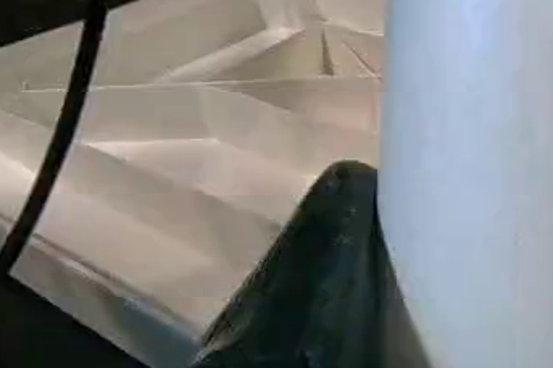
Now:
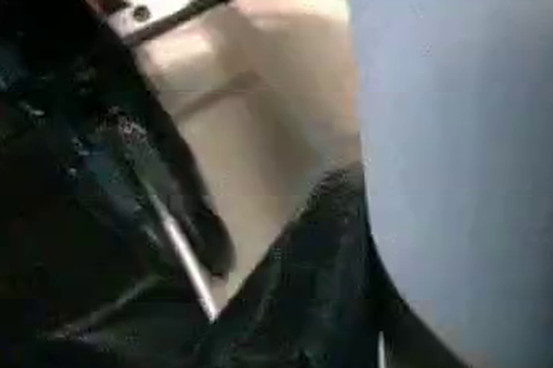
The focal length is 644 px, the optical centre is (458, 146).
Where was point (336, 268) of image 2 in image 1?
on the gripper
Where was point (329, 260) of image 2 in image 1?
on the gripper
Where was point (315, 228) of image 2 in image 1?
on the gripper
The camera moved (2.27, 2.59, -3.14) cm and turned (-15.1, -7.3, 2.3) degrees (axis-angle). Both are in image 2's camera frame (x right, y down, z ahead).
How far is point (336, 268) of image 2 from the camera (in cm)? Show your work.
Same point in image 1: it moves with the camera, so can't triangulate
Depth by eye ~ 6.8 cm
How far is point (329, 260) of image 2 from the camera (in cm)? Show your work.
Same point in image 1: it moves with the camera, so can't triangulate
Depth by eye ~ 6.9 cm
